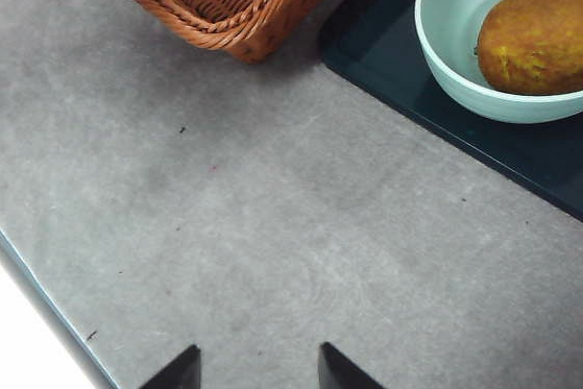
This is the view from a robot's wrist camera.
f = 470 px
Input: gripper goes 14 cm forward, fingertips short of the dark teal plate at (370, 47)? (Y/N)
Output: Y
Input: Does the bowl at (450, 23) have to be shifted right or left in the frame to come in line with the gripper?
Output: Left
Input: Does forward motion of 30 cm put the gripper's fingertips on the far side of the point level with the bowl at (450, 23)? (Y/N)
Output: Y
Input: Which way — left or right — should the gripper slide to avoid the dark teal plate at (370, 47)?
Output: Left
